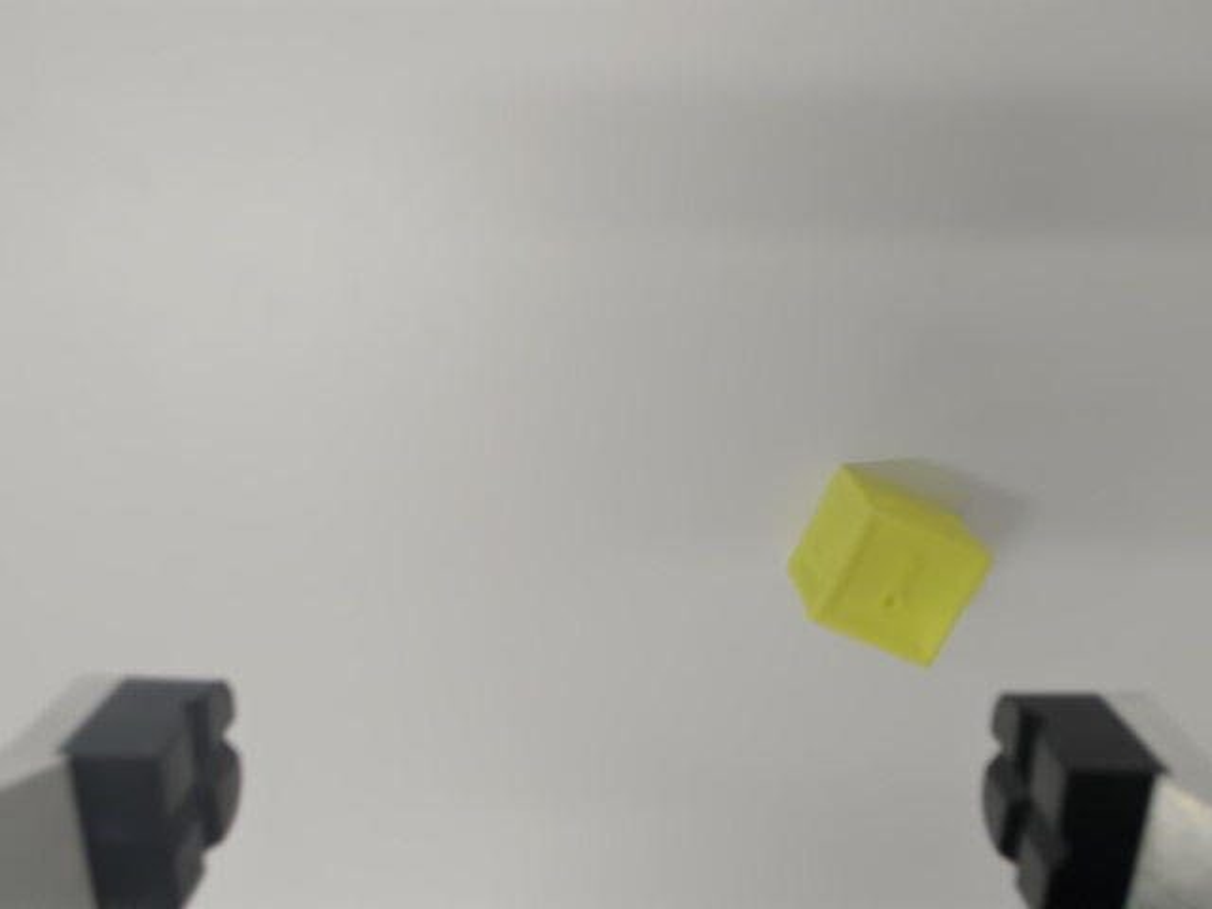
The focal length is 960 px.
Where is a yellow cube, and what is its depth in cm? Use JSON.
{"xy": [891, 565], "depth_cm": 37.9}
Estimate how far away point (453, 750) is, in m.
0.462
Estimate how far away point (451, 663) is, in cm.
44.7
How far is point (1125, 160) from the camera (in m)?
0.382
